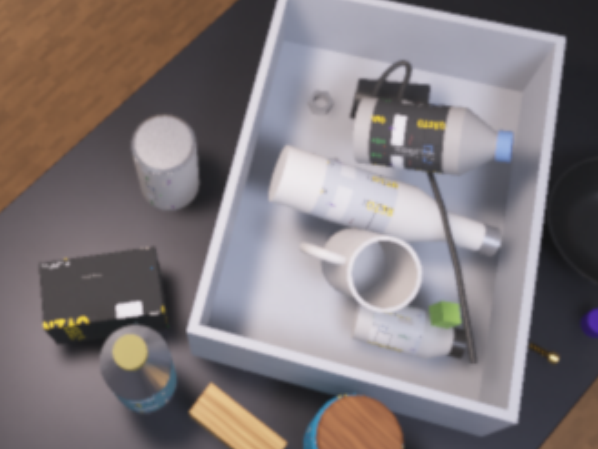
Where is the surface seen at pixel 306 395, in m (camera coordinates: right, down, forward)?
(0.005, 0.174, 0.965)

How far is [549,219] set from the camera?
3.275ft

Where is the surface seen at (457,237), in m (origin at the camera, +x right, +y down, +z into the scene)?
(0.156, 0.011, 0.948)

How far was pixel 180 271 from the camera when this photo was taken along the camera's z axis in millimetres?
994

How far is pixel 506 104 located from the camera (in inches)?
42.66

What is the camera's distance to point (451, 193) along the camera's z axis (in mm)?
1044

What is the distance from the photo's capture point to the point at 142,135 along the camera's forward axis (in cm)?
90.9

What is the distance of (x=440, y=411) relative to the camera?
899 mm

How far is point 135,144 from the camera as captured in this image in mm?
906

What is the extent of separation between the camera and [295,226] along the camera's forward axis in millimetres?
1018

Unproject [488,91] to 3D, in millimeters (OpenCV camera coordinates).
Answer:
(218, -156, 1087)

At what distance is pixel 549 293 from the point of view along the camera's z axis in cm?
102.0

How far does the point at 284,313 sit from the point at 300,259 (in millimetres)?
63
